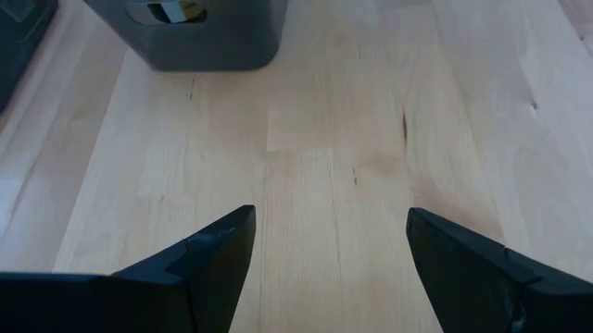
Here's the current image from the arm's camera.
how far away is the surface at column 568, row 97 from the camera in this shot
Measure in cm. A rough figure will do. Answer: approx. 20cm
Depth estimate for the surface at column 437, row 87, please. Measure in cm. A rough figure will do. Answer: approx. 22cm
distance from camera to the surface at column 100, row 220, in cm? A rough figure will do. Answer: approx. 20cm
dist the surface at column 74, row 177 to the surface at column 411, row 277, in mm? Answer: approx. 243mm
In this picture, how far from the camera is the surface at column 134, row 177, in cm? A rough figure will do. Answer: approx. 22cm
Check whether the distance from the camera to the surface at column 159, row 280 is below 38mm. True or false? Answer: false
